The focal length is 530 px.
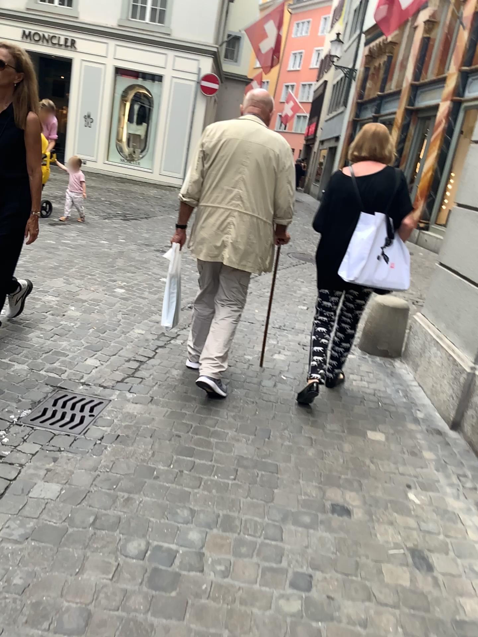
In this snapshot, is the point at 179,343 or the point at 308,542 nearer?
the point at 308,542

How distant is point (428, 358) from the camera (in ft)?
11.1

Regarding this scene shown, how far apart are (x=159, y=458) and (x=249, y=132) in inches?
66.0

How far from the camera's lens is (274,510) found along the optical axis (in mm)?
2100

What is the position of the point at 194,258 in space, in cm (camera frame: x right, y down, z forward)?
(-24, -29, 293)

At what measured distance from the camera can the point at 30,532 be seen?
182cm

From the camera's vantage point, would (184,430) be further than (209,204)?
No

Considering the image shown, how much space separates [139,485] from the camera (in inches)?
84.4

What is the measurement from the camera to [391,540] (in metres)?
2.02

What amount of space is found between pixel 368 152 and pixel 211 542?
2.06 m

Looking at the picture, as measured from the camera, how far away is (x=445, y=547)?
2.03 metres

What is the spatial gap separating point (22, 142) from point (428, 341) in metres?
2.70

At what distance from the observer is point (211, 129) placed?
2.80m

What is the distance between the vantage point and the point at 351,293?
120 inches

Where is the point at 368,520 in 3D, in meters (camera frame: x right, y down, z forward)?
(0.52, 0.83, 2.12)

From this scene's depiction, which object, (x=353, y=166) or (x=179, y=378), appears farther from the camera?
(x=179, y=378)

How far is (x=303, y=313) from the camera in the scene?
488 centimetres

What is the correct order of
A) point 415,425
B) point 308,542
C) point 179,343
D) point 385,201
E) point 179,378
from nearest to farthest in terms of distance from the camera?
point 308,542, point 385,201, point 415,425, point 179,378, point 179,343

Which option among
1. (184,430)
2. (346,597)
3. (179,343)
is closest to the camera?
(346,597)

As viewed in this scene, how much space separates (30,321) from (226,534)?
2211 millimetres

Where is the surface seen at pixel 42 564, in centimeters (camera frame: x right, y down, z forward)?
(-63, 81, 169)

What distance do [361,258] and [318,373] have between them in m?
0.68

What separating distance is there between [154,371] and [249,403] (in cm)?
64
